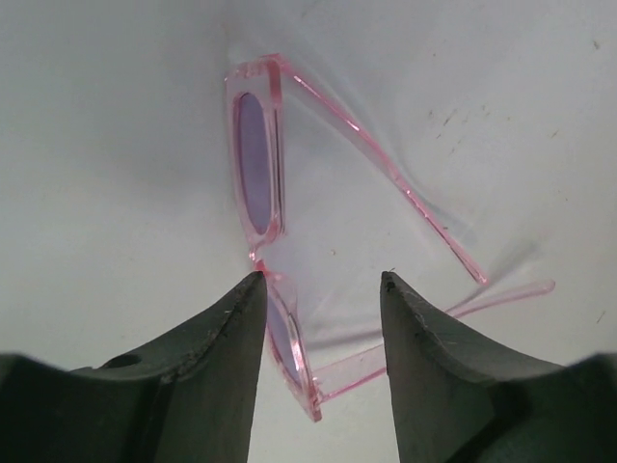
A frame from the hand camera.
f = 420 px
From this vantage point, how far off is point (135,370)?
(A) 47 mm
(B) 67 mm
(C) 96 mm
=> B
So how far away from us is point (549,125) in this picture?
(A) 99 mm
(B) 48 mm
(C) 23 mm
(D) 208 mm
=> D
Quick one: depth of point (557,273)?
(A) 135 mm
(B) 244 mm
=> B
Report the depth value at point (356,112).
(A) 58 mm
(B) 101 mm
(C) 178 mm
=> C
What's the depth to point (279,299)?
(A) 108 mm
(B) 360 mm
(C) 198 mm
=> C
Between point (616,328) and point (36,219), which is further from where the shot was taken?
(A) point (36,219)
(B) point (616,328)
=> B
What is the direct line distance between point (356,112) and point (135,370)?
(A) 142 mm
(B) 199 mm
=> A
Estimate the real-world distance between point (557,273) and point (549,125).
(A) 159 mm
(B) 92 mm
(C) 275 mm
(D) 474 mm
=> B
